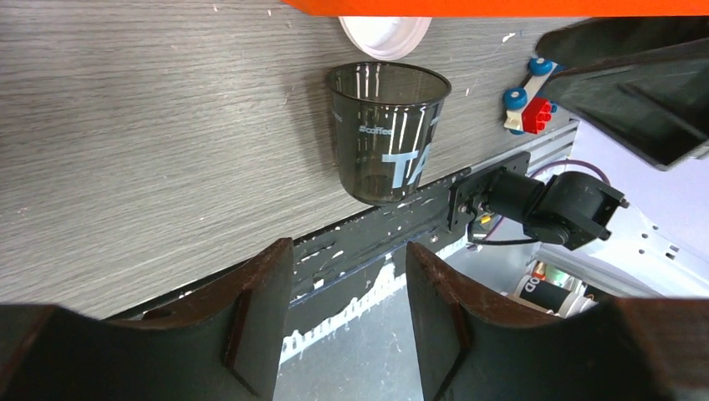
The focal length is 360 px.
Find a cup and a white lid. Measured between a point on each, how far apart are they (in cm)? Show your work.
Cup: at (373, 112), depth ≈ 22.4 cm
White lid: at (385, 37), depth ≈ 29.1 cm
Difference across the image ≈ 7.9 cm
Depth difference = 29.1 - 22.4 = 6.7 cm
Total distance = √(difference across the image² + depth difference²) = √(7.9² + 6.7²) = 10.4 cm
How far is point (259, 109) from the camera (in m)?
0.244
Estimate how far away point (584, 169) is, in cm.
71.0
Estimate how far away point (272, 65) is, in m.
0.239
